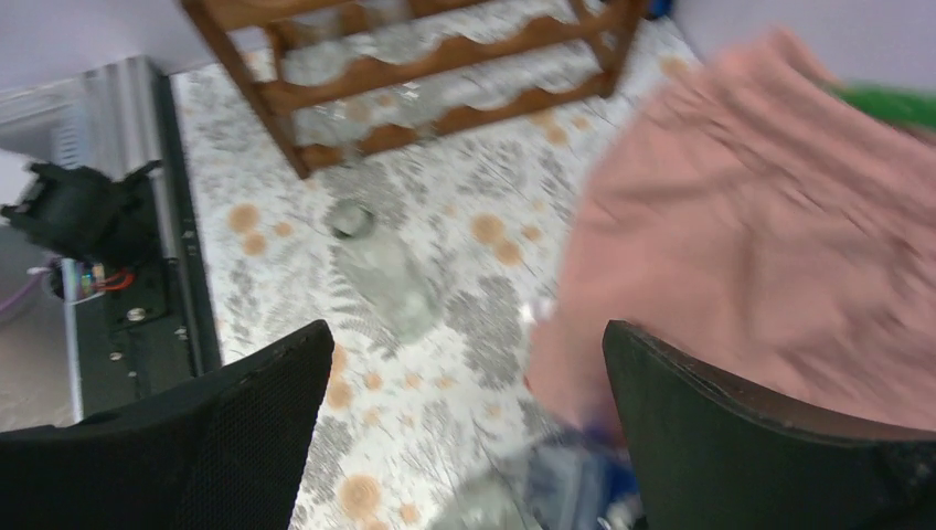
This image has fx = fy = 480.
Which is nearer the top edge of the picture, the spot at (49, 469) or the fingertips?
The fingertips are nearer the top of the picture than the spot at (49, 469).
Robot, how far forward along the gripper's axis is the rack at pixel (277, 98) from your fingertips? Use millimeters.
Moving straight along its axis, the tool tip reaches the level of the rack at pixel (277, 98) after 363 mm.
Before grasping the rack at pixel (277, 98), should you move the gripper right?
no
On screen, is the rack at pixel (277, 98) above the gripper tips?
Yes.
